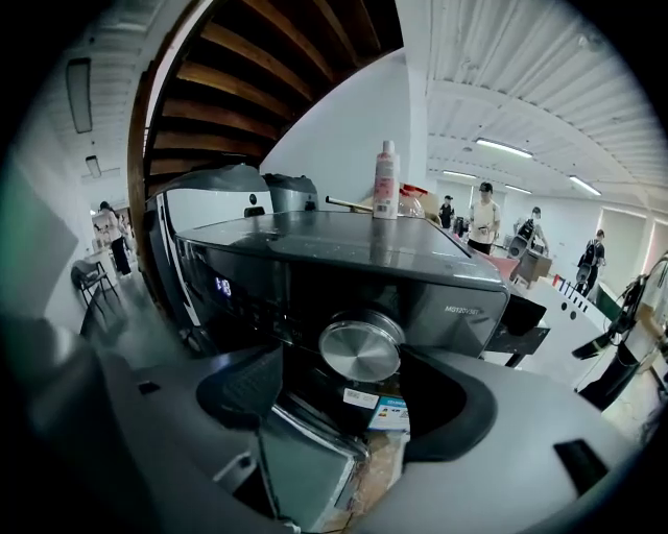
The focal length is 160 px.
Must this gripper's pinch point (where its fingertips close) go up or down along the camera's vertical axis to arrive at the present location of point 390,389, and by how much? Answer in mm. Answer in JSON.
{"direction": "down", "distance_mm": 69}

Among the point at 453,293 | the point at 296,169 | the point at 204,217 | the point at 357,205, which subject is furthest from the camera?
the point at 296,169

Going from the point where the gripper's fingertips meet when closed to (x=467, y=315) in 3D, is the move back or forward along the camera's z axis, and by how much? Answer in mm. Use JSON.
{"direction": "back", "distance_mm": 19}

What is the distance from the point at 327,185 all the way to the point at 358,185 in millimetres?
319

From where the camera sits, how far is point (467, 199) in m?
4.369

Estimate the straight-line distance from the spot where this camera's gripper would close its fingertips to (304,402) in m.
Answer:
0.151

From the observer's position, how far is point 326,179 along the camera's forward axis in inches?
57.52

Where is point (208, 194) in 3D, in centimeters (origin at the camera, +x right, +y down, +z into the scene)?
(-48.9, -27.8, 46.2)

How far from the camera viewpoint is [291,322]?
14.3 centimetres

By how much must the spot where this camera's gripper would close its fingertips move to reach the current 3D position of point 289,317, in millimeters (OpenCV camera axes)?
(-39, -6, 36)

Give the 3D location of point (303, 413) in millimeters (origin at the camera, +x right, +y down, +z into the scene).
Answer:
(-49, 203, 171)

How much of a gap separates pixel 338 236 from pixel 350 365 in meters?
0.134

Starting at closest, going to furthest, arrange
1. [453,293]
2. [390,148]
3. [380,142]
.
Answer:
1. [453,293]
2. [390,148]
3. [380,142]

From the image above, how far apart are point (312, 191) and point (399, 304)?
1.398 meters

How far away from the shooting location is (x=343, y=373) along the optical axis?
0.379 feet

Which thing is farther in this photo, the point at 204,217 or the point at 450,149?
the point at 450,149

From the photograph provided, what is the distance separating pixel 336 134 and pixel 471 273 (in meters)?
1.712

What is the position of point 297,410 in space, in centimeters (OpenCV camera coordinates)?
(-5.6, 20.0, 17.3)

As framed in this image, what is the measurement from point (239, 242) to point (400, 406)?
258mm

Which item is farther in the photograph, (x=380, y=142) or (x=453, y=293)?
(x=380, y=142)

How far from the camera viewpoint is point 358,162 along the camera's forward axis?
1.305 metres

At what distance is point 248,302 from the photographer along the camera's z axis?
0.532 ft

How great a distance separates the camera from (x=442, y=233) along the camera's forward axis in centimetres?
20.2

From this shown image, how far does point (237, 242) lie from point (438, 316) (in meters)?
0.203

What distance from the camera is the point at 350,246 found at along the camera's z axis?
15.1 centimetres

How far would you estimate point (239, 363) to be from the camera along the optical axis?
0.059m

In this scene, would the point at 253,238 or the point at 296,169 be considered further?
the point at 296,169
